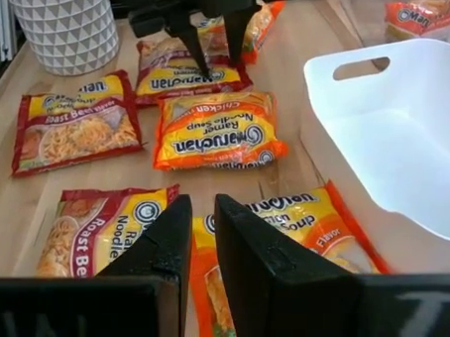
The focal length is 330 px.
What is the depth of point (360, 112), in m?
0.344
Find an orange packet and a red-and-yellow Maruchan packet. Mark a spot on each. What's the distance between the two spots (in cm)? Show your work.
Orange packet: at (216, 127), depth ≈ 31.2 cm
Red-and-yellow Maruchan packet: at (77, 128), depth ≈ 34.6 cm
Difference across the image ≈ 14.4 cm
Depth difference = 34.6 - 31.2 = 3.4 cm
Total distance = sqrt(difference across the image^2 + depth difference^2) = sqrt(14.4^2 + 3.4^2) = 14.8 cm
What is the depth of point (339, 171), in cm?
26.6
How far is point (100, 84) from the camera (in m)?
0.390
